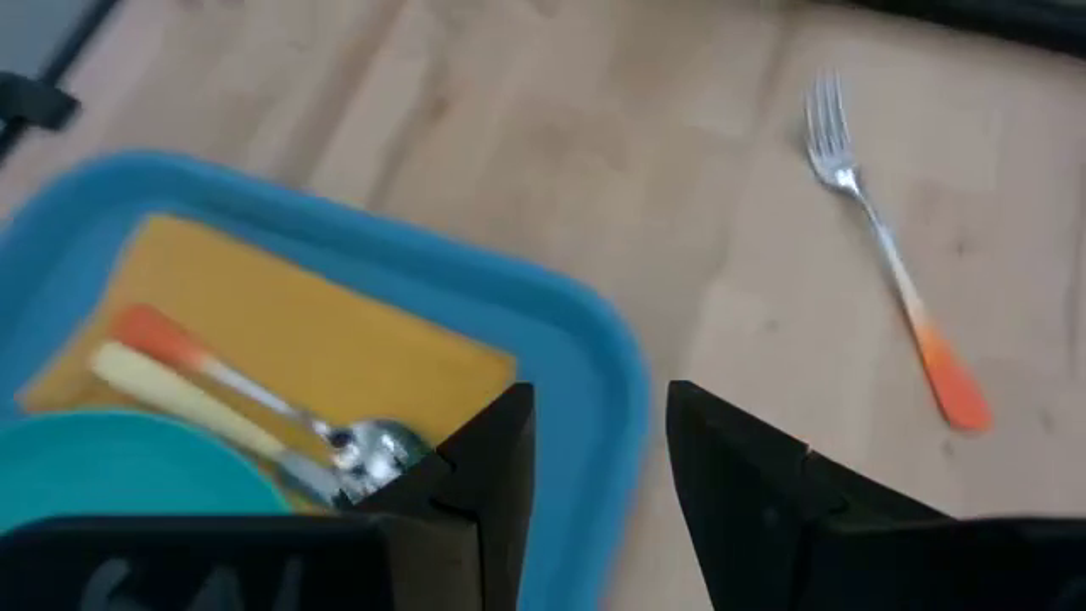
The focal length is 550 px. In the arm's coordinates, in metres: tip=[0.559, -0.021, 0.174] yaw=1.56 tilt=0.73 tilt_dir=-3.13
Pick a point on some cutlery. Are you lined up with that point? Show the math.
Cutlery: at (126, 370)
Going straight down, the gripper lands at: (574, 472)
Offset right in the image ≈ -0.221 m
Offset up in the image ≈ 0.047 m
Image right, in the arm's axes = (cos(yaw), sin(yaw)) = (cos(1.56), sin(1.56)) = (0.011, 1.000)
Image up, in the arm's axes = (-sin(yaw), cos(yaw)) = (-1.000, 0.011)
Move = offset right × image right + offset up × image up = -0.221 × (0.011, 1.000) + 0.047 × (-1.000, 0.011) = (-0.049, -0.220) m
Goal = tip + move = (0.559, -0.021) + (-0.049, -0.220) = (0.510, -0.241) m
Distance to move = √((-0.049)² + (-0.220)²) = 0.225 m
Lined up (within 0.02 m)? 0.225 ≥ 0.02, so no
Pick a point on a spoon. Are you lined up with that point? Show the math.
Spoon: at (379, 448)
Going straight down, the gripper lands at: (574, 472)
Offset right in the image ≈ -0.090 m
Offset up in the image ≈ 0.009 m
Image right, in the arm's axes = (cos(yaw), sin(yaw)) = (cos(1.56), sin(1.56)) = (0.011, 1.000)
Image up, in the arm's axes = (-sin(yaw), cos(yaw)) = (-1.000, 0.011)
Move = offset right × image right + offset up × image up = -0.090 × (0.011, 1.000) + 0.009 × (-1.000, 0.011) = (-0.010, -0.090) m
Goal = tip + move = (0.559, -0.021) + (-0.010, -0.090) = (0.549, -0.111) m
Distance to move = √((-0.010)² + (-0.090)²) = 0.091 m
Lined up (within 0.02 m)? 0.091 ≥ 0.02, so no
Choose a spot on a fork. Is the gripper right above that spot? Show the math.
Fork: at (959, 397)
Going straight down, the gripper lands at: (574, 472)
Offset right in the image ≈ 0.191 m
Offset up in the image ≈ 0.035 m
Image right, in the arm's axes = (cos(yaw), sin(yaw)) = (cos(1.56), sin(1.56)) = (0.011, 1.000)
Image up, in the arm's axes = (-sin(yaw), cos(yaw)) = (-1.000, 0.011)
Move = offset right × image right + offset up × image up = 0.191 × (0.011, 1.000) + 0.035 × (-1.000, 0.011) = (-0.033, 0.191) m
Goal = tip + move = (0.559, -0.021) + (-0.033, 0.191) = (0.526, 0.170) m
Distance to move = √((-0.033)² + 0.191²) = 0.194 m
Lined up (within 0.02 m)? 0.194 ≥ 0.02, so no
